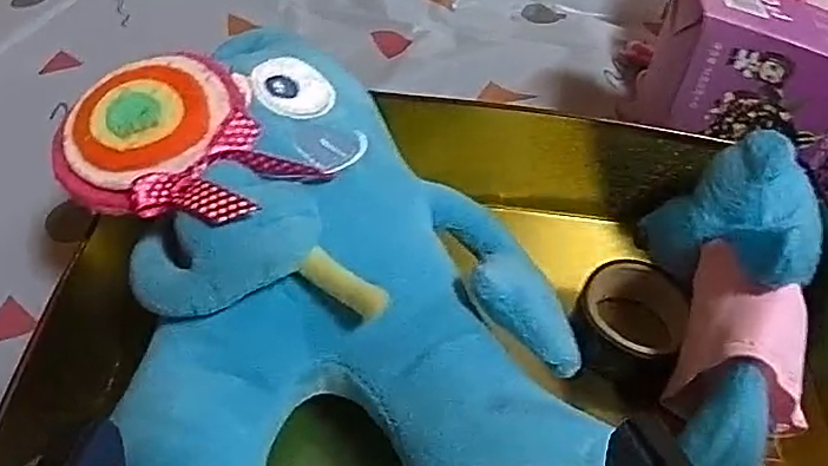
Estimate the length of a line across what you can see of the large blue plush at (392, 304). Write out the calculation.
True size: about 12.5 cm
Edges: (133, 291), (564, 314)
Apparent size = sqrt((564 - 133)^2 + (314 - 291)^2) = 432 px
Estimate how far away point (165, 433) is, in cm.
17.2
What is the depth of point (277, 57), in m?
0.248
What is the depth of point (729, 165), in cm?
24.1
